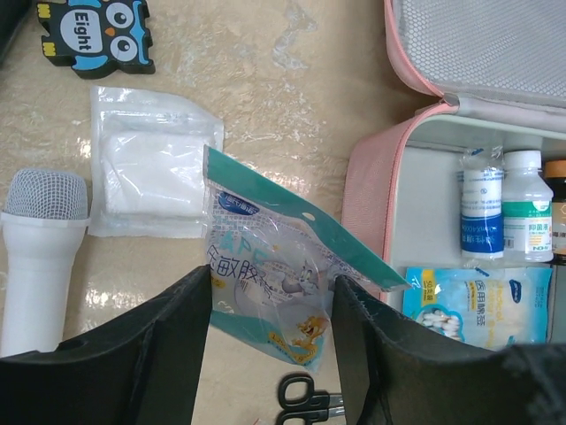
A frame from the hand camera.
Prompt: Which is closer to where the photo was taken from, pixel <219, 36> or pixel <39, 252>?
Response: Pixel <39, 252>.

Prompt: Going by depth from the camera, is pixel <303, 48> the nearer one relative to pixel <394, 175>? Answer yes or no.
Response: No.

Prompt: depth of pixel <271, 77>
Response: 11.3 in.

Prompt: In this image, which is closer: pixel <294, 64> or pixel <62, 318>?
Response: Pixel <62, 318>.

Prompt: Give the 3D distance separating pixel <62, 318> and pixel <219, 36>.
Response: 9.4 in.

Prompt: how far away is pixel <303, 48> from pixel <39, 252>
Response: 9.8 in.

